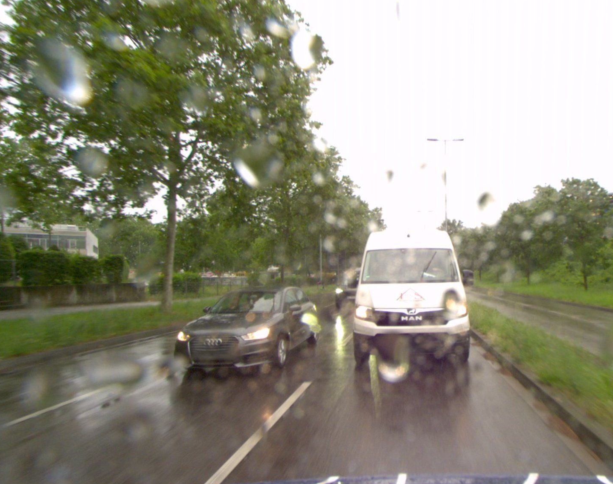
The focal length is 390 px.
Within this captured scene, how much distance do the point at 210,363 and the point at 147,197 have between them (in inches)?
655

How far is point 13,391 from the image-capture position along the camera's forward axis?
737 centimetres

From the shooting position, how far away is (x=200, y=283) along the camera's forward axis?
36171 mm

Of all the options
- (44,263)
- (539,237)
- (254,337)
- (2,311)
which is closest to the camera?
(254,337)

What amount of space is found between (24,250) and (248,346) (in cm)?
2469

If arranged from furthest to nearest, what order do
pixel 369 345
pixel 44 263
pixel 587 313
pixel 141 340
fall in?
pixel 44 263, pixel 587 313, pixel 141 340, pixel 369 345

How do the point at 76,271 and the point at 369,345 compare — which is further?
the point at 76,271

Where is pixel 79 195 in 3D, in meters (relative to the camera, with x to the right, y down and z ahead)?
(-8.03, -1.62, 17.50)

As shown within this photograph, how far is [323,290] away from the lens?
38955 millimetres

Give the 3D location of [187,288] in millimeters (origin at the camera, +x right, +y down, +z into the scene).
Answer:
(-8489, 3748, 32873)

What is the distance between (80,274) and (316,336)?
68.0 feet

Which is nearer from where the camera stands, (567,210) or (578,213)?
(578,213)

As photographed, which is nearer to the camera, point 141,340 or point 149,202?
point 141,340

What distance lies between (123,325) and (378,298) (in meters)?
8.51

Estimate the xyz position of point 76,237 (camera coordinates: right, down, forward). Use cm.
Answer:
(-4163, -8, 8853)

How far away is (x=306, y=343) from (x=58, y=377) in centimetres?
562

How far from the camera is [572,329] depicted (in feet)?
33.9

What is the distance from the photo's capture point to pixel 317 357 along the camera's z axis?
8.13m

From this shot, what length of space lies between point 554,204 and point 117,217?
28402 mm

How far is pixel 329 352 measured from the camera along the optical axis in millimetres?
8428

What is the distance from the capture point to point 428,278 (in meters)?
7.64

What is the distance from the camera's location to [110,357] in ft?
37.2

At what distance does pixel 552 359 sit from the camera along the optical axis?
5433 millimetres
